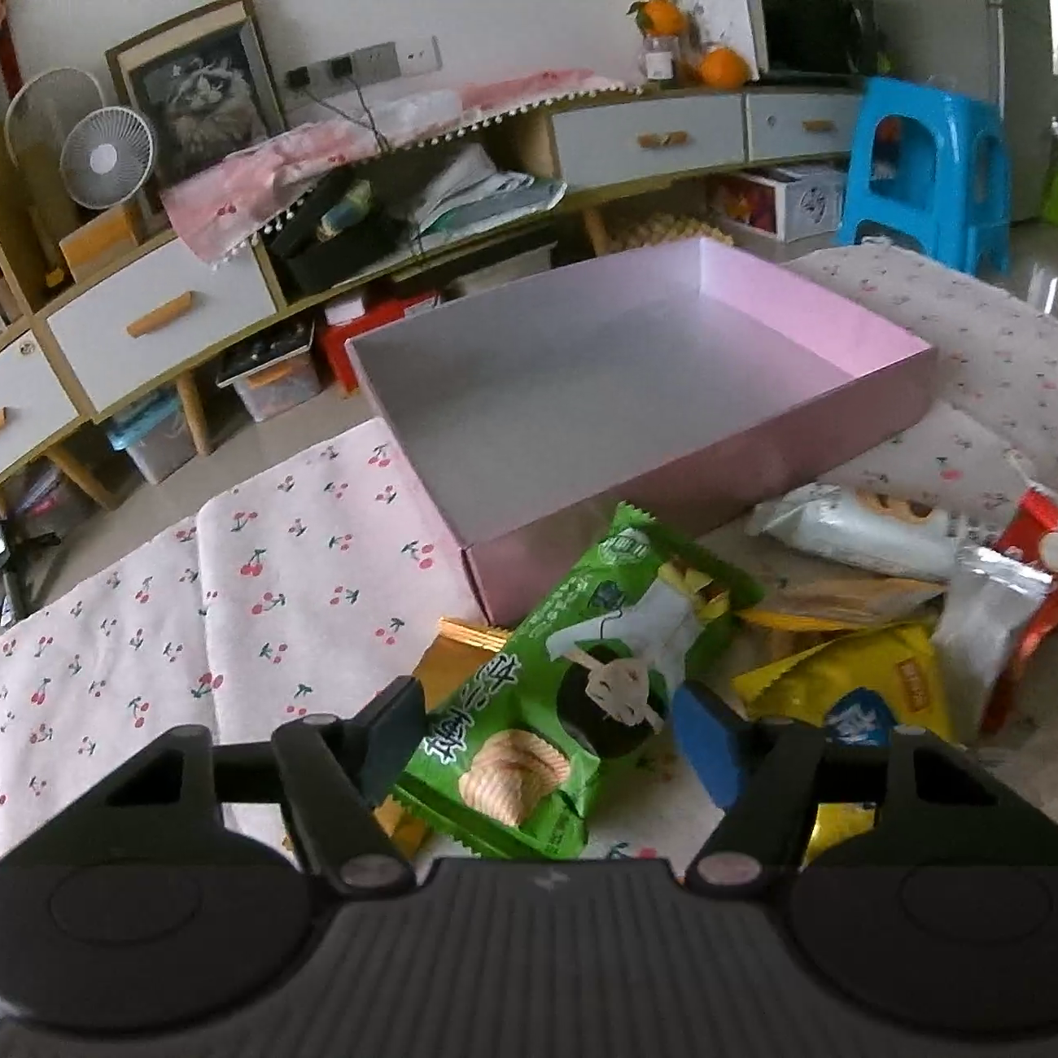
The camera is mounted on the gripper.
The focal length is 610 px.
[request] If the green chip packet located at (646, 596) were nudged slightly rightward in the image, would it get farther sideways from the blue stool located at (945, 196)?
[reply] no
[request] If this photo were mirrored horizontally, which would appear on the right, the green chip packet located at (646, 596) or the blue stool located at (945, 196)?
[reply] the green chip packet
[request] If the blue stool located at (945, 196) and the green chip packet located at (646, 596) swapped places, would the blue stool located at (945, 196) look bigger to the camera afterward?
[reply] yes
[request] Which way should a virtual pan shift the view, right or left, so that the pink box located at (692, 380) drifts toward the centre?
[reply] right
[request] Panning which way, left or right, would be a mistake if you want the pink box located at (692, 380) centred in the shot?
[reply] left
